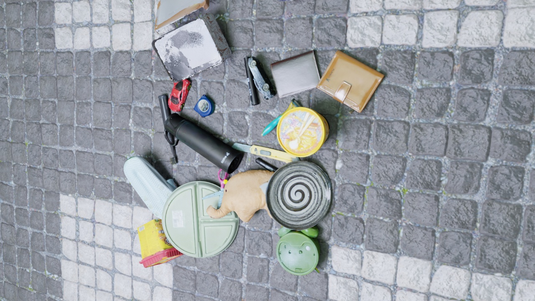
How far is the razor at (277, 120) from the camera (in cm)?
101.9
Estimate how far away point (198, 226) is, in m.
1.10
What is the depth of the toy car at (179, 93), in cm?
113.2
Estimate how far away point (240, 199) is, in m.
1.00
